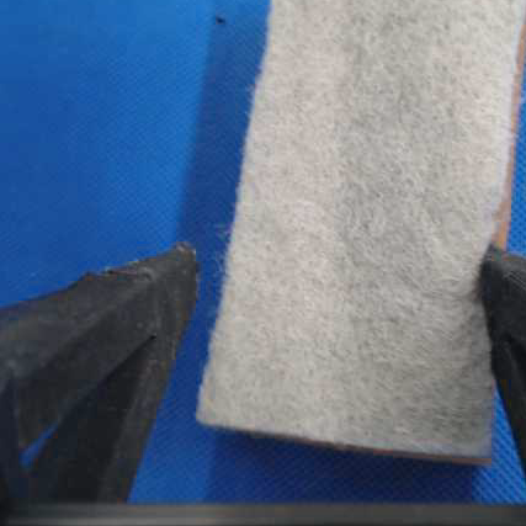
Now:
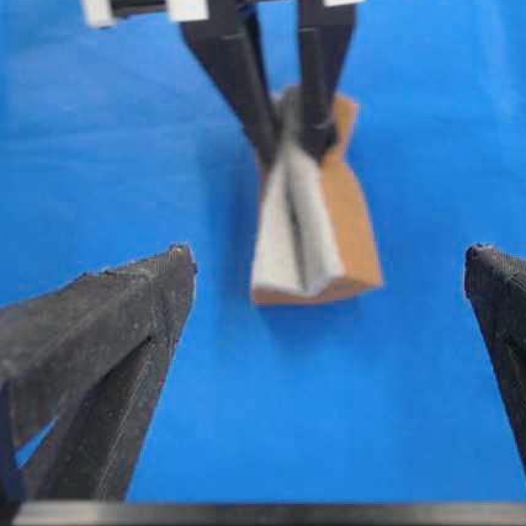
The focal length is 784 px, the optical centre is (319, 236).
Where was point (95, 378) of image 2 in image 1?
on the gripper
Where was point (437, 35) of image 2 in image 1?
out of view
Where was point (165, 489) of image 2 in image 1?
out of view
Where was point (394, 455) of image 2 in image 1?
out of view
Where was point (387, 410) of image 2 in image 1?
out of view
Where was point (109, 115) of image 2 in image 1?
out of view
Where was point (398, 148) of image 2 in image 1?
out of view
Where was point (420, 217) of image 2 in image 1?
out of view
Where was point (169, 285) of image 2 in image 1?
on the gripper
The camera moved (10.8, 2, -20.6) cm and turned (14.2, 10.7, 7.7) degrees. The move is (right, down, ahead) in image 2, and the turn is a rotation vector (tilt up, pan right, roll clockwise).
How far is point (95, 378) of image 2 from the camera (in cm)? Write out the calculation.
In image 1: it moves with the camera, so can't triangulate
Depth by eye ≈ 11.6 cm
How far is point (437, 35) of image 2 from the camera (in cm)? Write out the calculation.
In image 1: out of view, so can't triangulate
Depth by eye ≈ 41.1 cm
